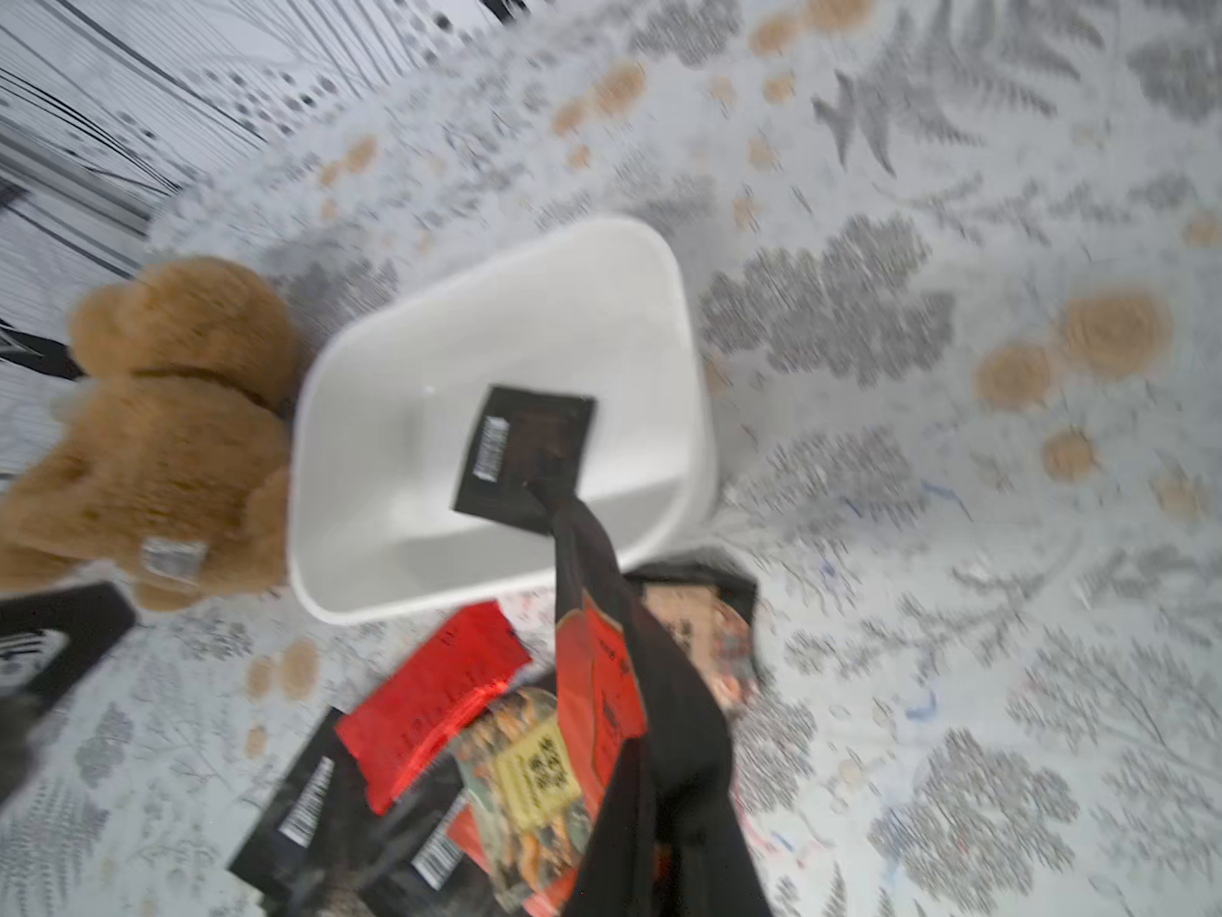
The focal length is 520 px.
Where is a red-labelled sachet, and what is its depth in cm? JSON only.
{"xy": [456, 671], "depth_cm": 28.1}
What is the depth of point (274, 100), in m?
0.504
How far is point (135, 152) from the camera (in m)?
0.556
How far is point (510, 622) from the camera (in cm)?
30.1
